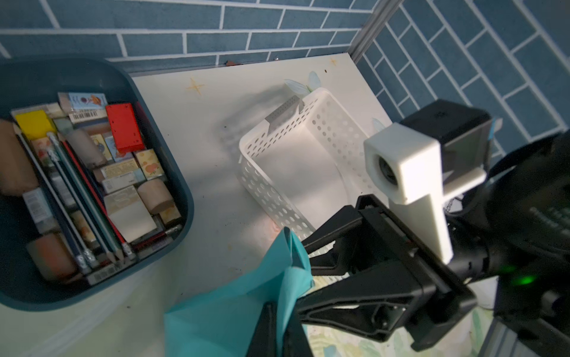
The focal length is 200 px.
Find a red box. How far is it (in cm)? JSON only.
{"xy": [125, 130], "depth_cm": 25.5}
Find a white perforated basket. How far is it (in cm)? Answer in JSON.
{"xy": [301, 174], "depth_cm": 37.6}
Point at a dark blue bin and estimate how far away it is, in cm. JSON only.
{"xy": [90, 76], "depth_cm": 24.8}
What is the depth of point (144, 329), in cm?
22.7
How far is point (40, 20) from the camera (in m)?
0.23
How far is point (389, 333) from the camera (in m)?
0.14
